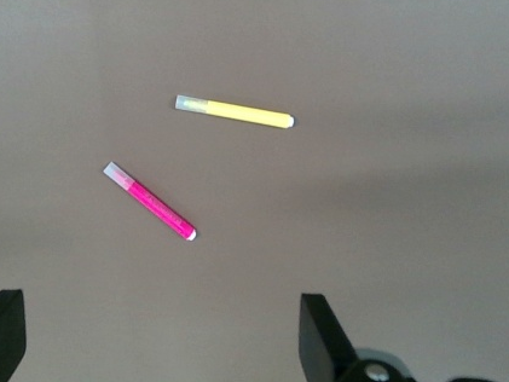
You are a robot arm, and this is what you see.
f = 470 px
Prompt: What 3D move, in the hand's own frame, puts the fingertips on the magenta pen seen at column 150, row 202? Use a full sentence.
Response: The TCP reaches the magenta pen seen at column 150, row 202 after a tool-frame translation of 4.2 cm left, 6.5 cm down and 37.8 cm forward.

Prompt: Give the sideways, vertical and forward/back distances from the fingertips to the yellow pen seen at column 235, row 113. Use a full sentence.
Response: Using the gripper's own axes, the move from the fingertips to the yellow pen seen at column 235, row 113 is 5.5 cm right, 4.1 cm up and 36.6 cm forward.

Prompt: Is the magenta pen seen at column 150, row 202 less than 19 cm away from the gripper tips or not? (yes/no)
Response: no

